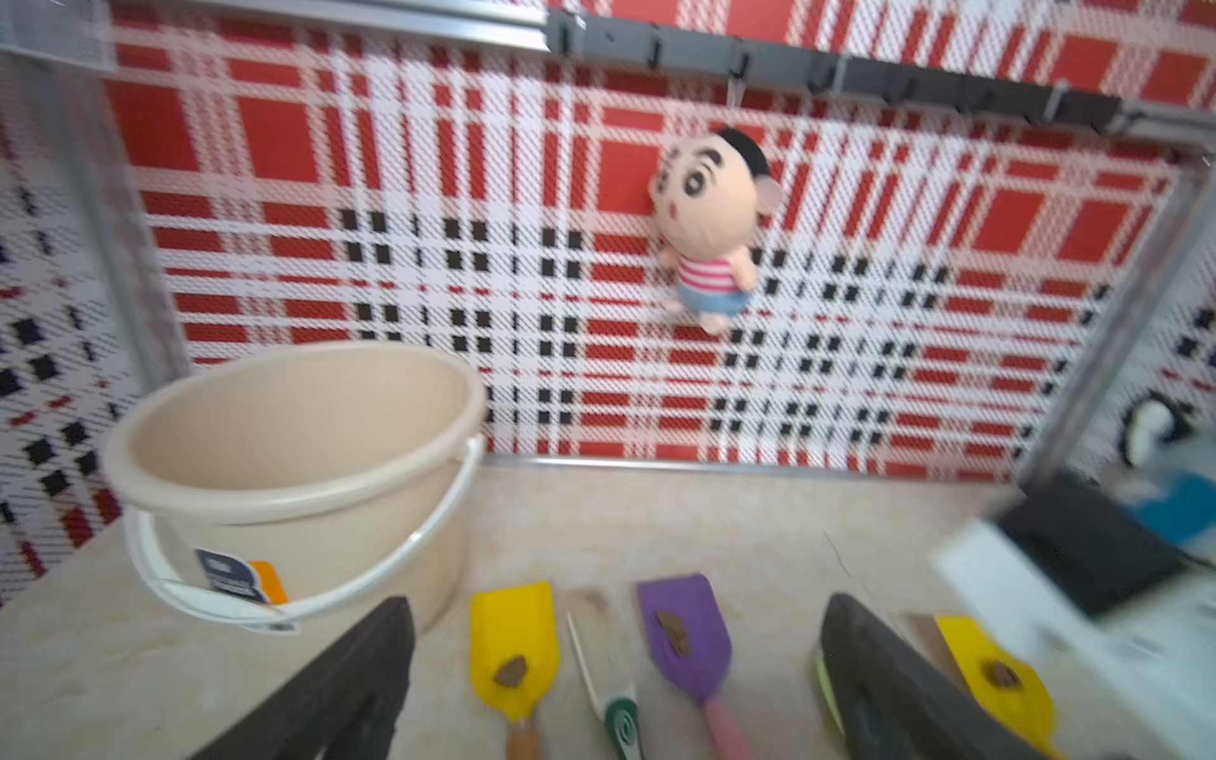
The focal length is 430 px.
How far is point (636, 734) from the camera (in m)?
0.30
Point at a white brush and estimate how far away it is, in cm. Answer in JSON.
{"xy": [597, 634], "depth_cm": 37.3}
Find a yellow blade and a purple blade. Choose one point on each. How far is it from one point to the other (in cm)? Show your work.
Yellow blade: at (513, 626), depth ~ 35.6 cm
Purple blade: at (694, 671), depth ~ 34.7 cm
Difference across the image ~ 15.2 cm
Depth difference = 35.6 - 34.7 = 0.9 cm
Total distance = sqrt(difference across the image**2 + depth difference**2) = sqrt(15.2**2 + 0.9**2) = 15.2 cm
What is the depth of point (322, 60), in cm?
40.9
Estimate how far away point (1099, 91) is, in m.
0.47
